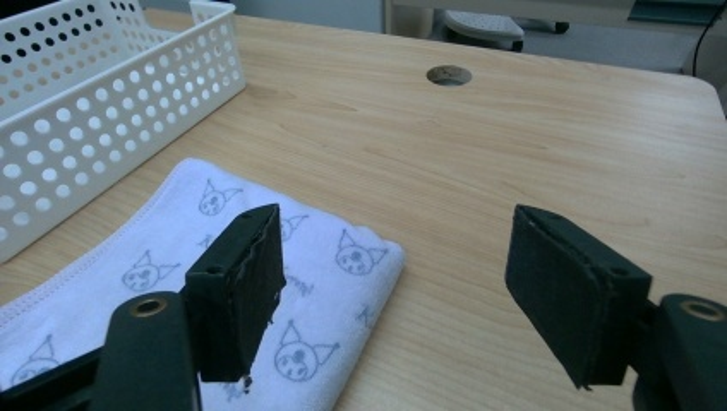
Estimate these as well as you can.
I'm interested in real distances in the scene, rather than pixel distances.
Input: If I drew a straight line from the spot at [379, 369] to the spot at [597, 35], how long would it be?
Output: 217.2 cm
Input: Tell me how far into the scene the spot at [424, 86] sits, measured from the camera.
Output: 39.4 cm
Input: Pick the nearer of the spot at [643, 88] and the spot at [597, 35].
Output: the spot at [643, 88]
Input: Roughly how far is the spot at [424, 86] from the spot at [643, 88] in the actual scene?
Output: 21.8 cm
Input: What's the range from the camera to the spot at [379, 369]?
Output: 19.0 cm
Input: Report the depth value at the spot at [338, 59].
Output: 45.3 cm
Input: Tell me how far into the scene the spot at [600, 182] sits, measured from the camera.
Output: 27.8 cm
